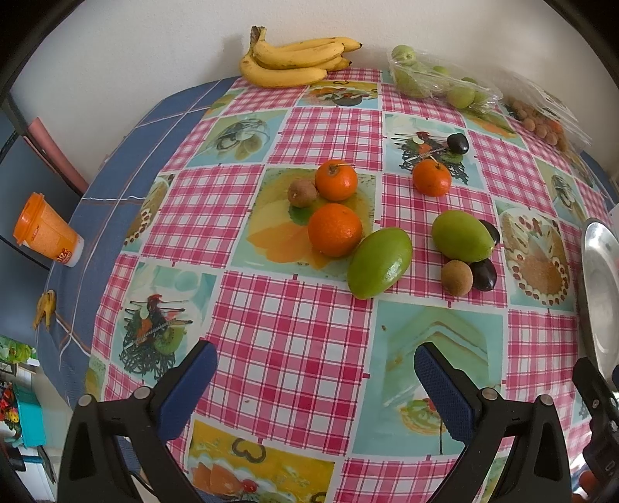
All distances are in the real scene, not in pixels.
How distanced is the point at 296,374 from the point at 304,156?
0.21 m

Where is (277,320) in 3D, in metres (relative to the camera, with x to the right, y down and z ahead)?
(-0.027, 0.036, 0.174)

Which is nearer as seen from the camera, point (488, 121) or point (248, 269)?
point (248, 269)

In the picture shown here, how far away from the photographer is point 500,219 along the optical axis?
0.18 metres

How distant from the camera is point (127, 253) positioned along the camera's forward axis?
222mm

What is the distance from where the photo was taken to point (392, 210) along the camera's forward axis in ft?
0.66

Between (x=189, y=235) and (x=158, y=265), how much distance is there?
4.6 cm

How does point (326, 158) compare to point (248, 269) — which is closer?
point (248, 269)

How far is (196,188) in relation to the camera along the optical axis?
24.2 centimetres

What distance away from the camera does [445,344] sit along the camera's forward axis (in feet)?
0.50

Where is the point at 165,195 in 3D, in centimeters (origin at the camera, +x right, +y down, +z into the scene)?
(-18.8, -9.7, 24.8)

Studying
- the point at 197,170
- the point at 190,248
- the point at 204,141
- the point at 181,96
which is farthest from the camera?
the point at 181,96

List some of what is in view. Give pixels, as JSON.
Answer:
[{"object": "orange cup", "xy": [47, 232]}]

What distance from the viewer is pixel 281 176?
0.23 metres

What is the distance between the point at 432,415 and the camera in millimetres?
133

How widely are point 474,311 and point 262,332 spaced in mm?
169

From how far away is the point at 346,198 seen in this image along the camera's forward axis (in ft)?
0.66

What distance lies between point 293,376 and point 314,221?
4.39 inches
